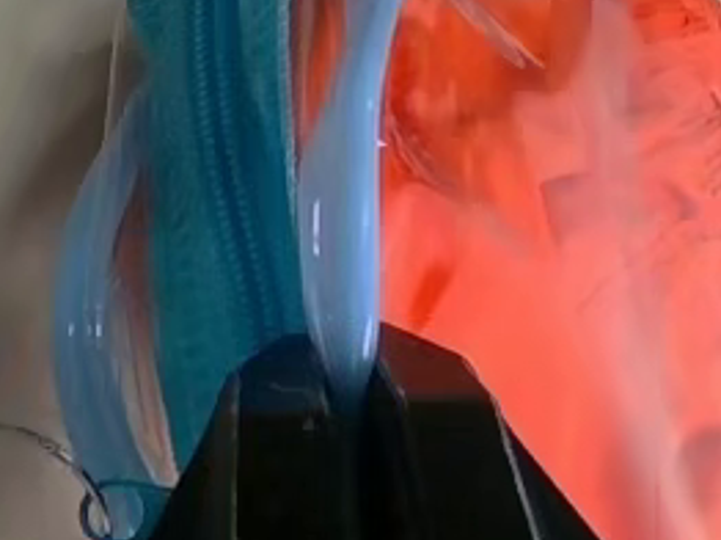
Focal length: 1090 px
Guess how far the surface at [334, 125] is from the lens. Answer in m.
0.099 m.
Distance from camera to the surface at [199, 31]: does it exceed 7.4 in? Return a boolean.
False
